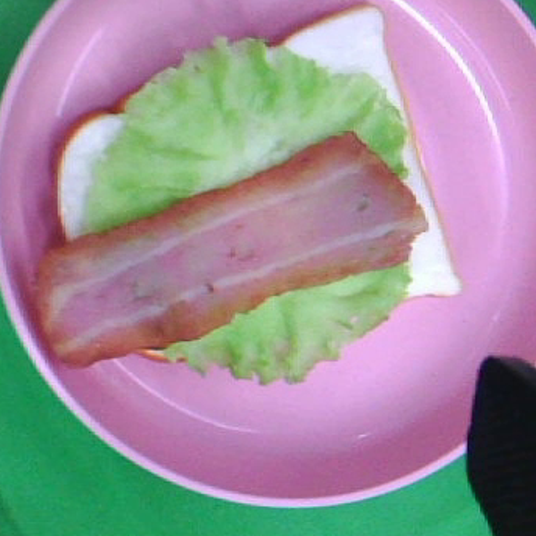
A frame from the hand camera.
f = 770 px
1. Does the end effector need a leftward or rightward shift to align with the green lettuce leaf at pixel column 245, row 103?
Right.
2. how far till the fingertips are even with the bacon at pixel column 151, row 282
Approximately 0.134 metres.
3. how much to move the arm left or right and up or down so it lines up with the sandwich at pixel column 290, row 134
0.048 metres to the right, 0.003 metres up.
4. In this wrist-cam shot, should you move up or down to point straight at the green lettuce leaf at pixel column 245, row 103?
Up.
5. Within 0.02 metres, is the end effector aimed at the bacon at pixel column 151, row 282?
No.
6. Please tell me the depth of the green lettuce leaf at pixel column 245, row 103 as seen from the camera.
Approximately 0.265 metres.
